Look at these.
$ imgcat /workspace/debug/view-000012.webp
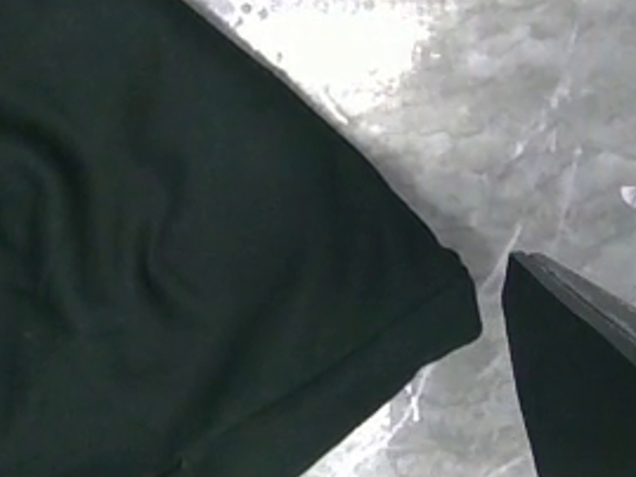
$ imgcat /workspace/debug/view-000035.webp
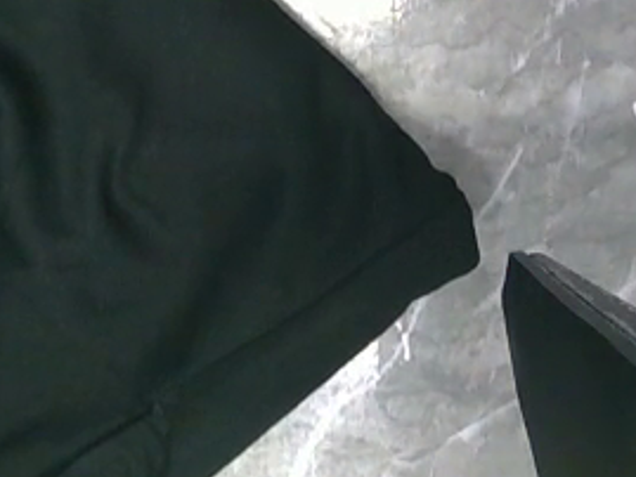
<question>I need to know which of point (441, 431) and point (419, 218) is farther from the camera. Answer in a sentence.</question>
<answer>I think point (441, 431).</answer>
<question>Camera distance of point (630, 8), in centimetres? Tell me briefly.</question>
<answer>24.1 centimeters from the camera.</answer>
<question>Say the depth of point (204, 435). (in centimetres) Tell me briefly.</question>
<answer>Roughly 26.1 centimeters.</answer>
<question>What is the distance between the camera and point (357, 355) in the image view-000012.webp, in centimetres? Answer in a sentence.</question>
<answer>It's about 26.9 centimeters away.</answer>
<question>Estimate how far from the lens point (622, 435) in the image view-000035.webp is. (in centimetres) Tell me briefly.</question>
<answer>Somewhere near 10.2 centimeters.</answer>
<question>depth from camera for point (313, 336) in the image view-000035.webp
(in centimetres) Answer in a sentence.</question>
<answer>It's about 24.8 centimeters away.</answer>
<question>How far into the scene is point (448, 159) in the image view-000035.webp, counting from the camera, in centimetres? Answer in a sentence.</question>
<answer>It's roughly 25.6 centimeters from the lens.</answer>
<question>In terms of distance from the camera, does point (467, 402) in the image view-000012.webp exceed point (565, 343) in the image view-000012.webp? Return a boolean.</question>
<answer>True</answer>
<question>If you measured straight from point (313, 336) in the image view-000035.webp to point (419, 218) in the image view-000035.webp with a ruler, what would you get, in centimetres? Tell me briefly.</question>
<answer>approx 4.2 centimeters</answer>
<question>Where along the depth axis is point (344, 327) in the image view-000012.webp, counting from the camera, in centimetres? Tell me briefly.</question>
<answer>Somewhere near 26.8 centimeters.</answer>
